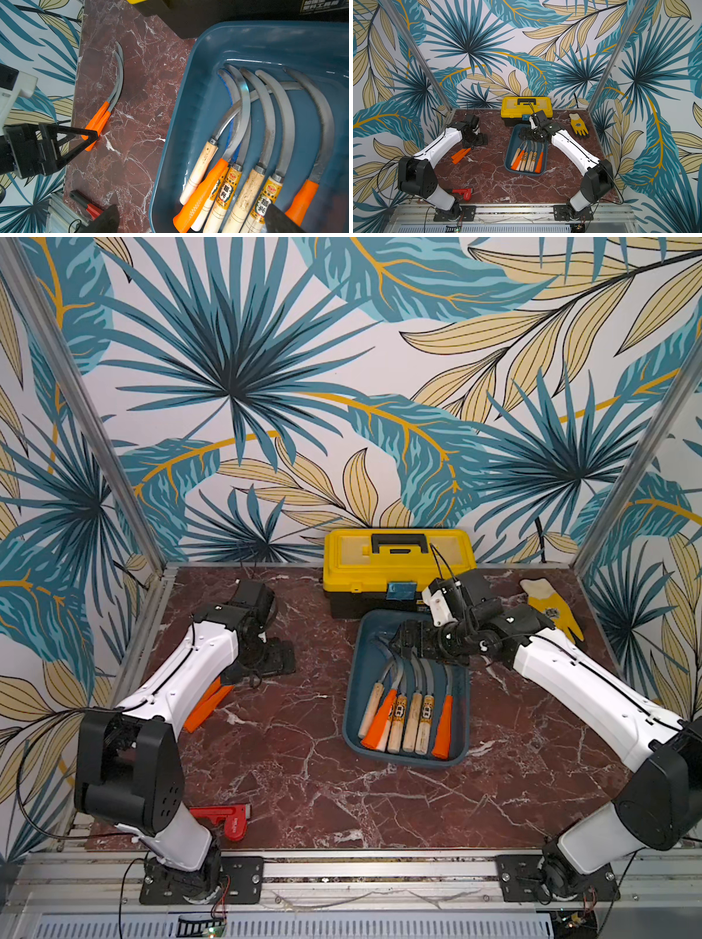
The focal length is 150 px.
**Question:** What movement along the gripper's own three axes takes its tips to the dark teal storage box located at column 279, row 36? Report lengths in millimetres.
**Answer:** 113 mm right, 103 mm up and 158 mm forward

